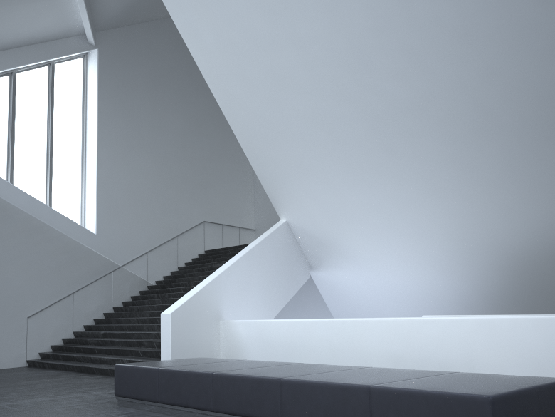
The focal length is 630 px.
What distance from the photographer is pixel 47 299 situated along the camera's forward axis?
17271 millimetres

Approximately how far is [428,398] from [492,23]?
18.2 feet

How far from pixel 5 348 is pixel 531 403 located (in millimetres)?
14366

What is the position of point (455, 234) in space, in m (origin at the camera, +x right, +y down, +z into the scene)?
(3.61, 0.53, 12.77)

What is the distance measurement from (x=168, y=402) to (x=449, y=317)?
13.9 feet

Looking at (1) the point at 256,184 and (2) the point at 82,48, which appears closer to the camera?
(2) the point at 82,48

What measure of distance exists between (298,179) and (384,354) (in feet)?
19.6

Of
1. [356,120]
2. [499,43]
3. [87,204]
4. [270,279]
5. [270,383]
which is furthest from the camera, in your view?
[87,204]

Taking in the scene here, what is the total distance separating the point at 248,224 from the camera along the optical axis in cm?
2600

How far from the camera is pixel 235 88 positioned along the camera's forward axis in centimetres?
1367

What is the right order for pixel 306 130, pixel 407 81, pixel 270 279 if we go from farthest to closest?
pixel 270 279 → pixel 306 130 → pixel 407 81

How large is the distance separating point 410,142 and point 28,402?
7635 millimetres

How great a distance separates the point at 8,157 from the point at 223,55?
7.88 m

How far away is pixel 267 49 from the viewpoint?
1194cm

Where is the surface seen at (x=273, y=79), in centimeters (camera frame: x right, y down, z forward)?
(-8, -254, 1256)

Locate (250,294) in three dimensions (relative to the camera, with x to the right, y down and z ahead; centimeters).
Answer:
(-63, 201, 1480)

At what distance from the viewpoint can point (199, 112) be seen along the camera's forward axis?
2403 centimetres

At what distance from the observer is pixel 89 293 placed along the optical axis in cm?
1853

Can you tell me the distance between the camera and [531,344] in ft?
27.0

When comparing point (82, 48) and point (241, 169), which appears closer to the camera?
point (82, 48)

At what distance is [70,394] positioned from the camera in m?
10.1

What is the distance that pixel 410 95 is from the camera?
34.5 feet

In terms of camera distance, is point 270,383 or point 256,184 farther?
point 256,184
